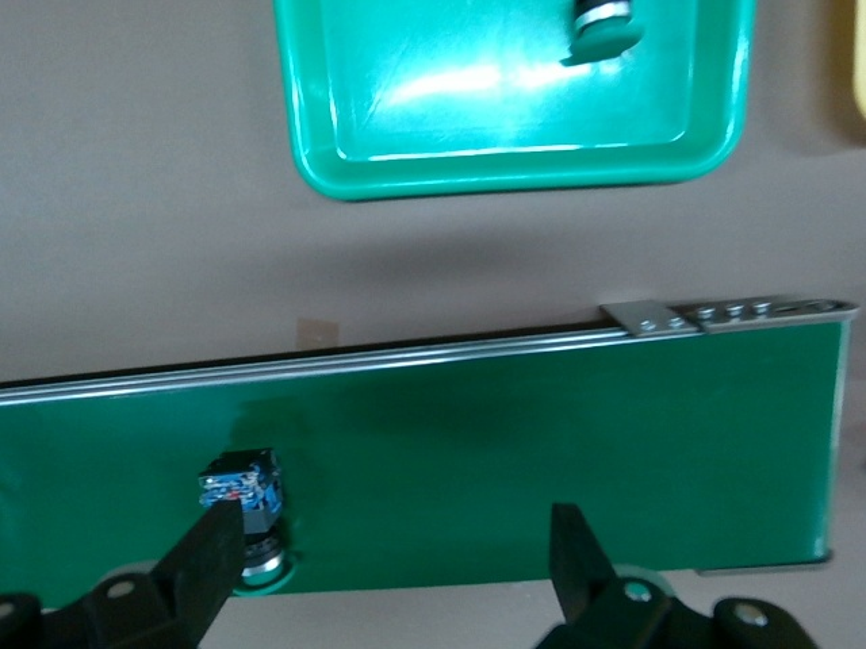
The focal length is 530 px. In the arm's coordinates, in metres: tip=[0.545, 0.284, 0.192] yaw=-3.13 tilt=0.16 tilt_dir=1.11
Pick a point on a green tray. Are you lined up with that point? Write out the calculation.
Green tray: pixel (449, 95)
Where the gripper would land: (431, 376)
Error right in the image ≈ 0.008 m
Error up in the image ≈ 0.154 m
Image right, in the arm's axes = (cos(yaw), sin(yaw)) = (cos(-3.13), sin(-3.13)) = (-1.000, -0.012)
Image up, in the arm's axes = (-sin(yaw), cos(yaw)) = (0.012, -1.000)
Move = error right * image right + error up * image up = 0.008 * (-1.000, -0.012) + 0.154 * (0.012, -1.000) = (-0.006, -0.154) m
Goal = tip + move = (0.545, 0.284) + (-0.006, -0.154) = (0.539, 0.130) m
Distance to move = sqrt((-0.006)^2 + (-0.154)^2) = 0.154 m
Lined up (within 0.02 m)? 0.154 >= 0.02, so no
